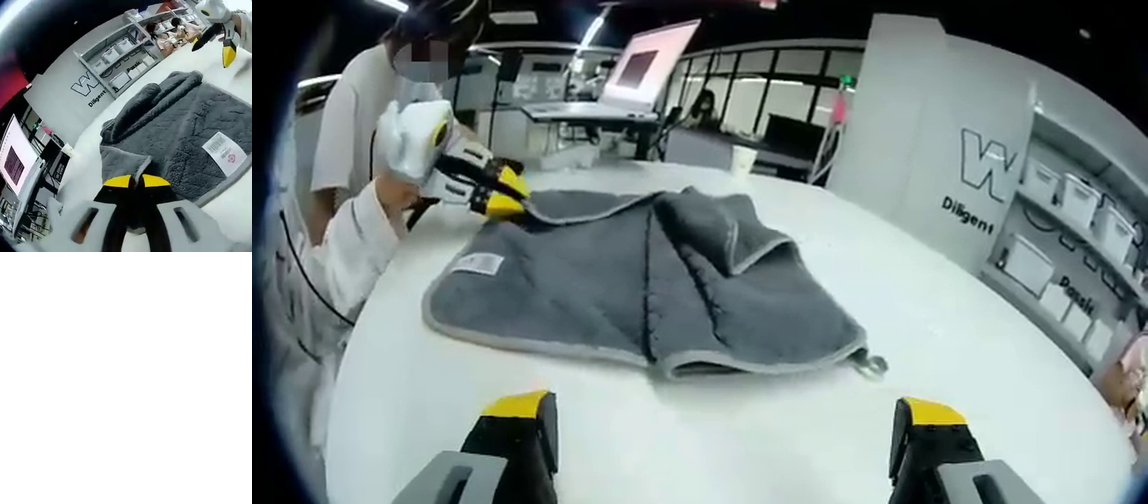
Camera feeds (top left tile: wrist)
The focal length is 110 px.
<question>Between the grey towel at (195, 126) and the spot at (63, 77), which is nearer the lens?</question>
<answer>the grey towel at (195, 126)</answer>
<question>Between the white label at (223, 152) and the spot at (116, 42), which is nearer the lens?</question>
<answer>the white label at (223, 152)</answer>
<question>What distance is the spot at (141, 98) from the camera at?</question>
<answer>26.3 centimetres</answer>
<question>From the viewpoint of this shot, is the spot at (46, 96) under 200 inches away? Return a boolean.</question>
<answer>true</answer>
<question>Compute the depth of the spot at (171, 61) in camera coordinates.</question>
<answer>65.5 centimetres</answer>
